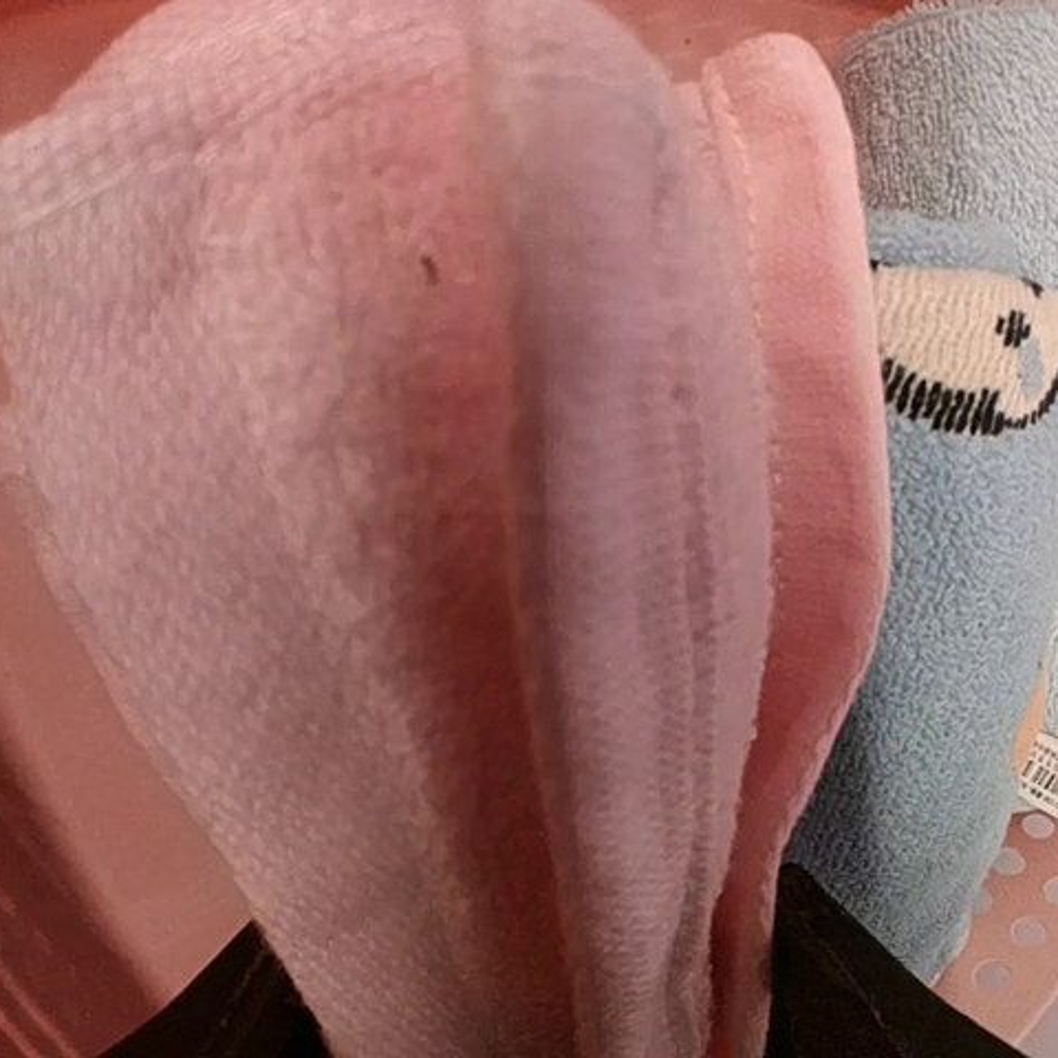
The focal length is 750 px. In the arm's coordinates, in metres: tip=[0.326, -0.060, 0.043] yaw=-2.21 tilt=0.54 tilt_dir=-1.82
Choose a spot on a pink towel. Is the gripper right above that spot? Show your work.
Pink towel: at (404, 463)
Spot straight below the gripper: (546, 908)
Error right in the picture: about -0.021 m
Error up in the picture: about 0.065 m
Picture right, in the arm's axes = (cos(yaw), sin(yaw)) = (cos(-2.21), sin(-2.21)) = (-0.597, -0.803)
Picture up, in the arm's axes = (-sin(yaw), cos(yaw)) = (0.803, -0.597)
Move = error right * picture right + error up * picture up = -0.021 * (-0.597, -0.803) + 0.065 * (0.803, -0.597) = (0.065, -0.022) m
New position = tip + move = (0.326, -0.060) + (0.065, -0.022) = (0.391, -0.082) m
Length of the move = sqrt(0.065^2 + (-0.022)^2) = 0.069 m
Lined up (within 0.02 m)? 0.069 >= 0.02, so no
